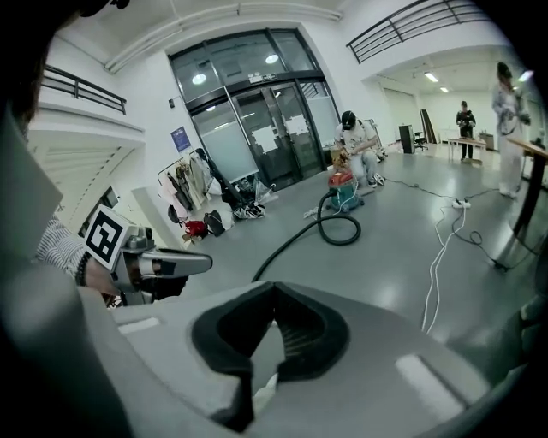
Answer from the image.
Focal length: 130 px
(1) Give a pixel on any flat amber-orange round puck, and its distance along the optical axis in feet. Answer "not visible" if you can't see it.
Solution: not visible
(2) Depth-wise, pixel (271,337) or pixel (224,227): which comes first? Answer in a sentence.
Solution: It's pixel (271,337).
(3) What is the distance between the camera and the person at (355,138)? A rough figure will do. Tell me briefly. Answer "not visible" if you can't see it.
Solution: Maybe 5ft.
